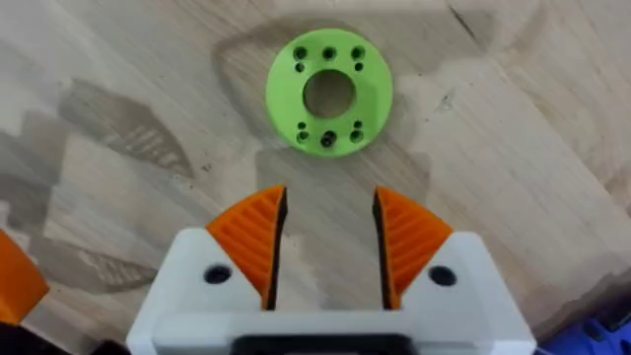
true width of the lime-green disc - 8.6 cm
